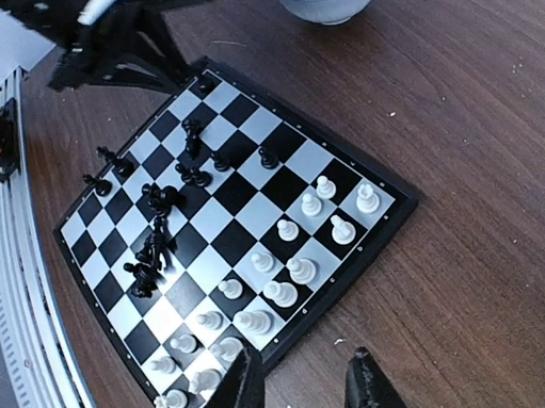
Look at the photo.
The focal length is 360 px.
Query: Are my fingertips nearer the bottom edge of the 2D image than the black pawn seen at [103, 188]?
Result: Yes.
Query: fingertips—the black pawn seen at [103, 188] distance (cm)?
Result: Roughly 33.6 cm.
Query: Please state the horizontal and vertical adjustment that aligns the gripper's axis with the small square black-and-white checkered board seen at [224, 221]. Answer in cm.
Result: Shift 6.5 cm left and 7.6 cm down.
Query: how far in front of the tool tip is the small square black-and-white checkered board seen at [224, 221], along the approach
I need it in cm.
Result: 20.1 cm along the approach axis.
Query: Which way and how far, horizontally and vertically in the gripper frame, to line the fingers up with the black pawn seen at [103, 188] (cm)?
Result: Go 21.1 cm left and 7.2 cm down.
